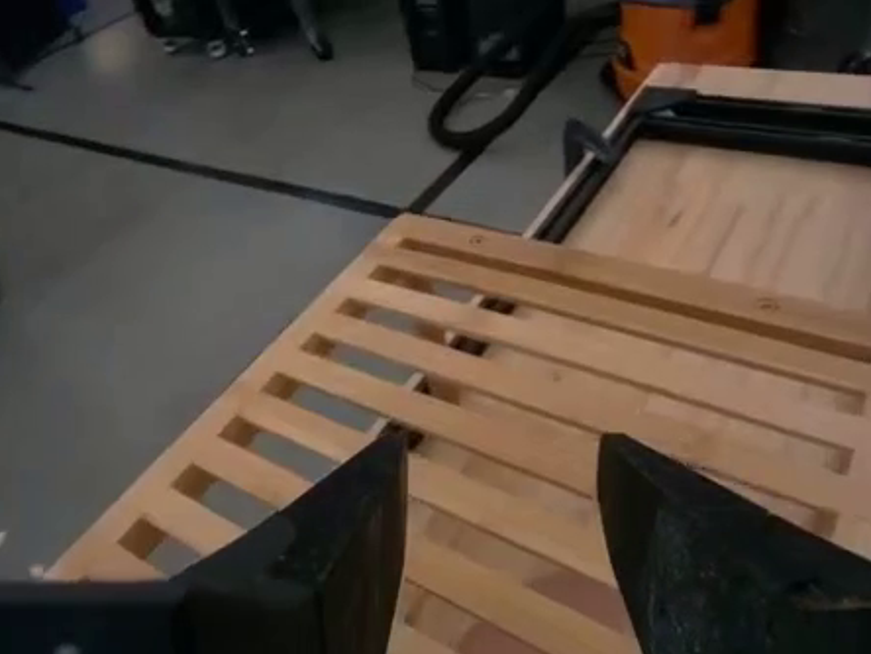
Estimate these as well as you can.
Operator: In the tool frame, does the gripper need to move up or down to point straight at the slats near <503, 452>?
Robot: down
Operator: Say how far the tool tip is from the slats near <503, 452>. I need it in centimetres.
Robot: 12.6
